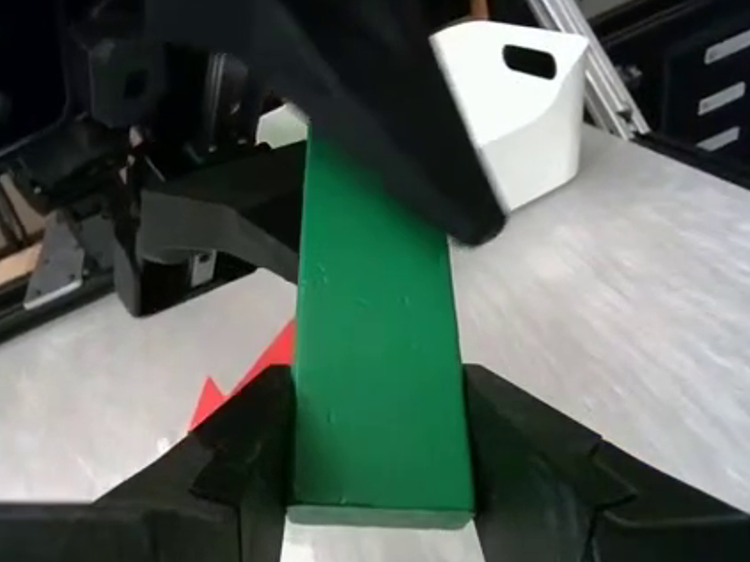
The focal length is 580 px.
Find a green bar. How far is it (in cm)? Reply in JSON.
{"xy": [382, 460], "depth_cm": 8.9}
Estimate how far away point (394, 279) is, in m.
0.11
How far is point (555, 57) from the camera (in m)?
0.35
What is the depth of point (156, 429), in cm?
32.0
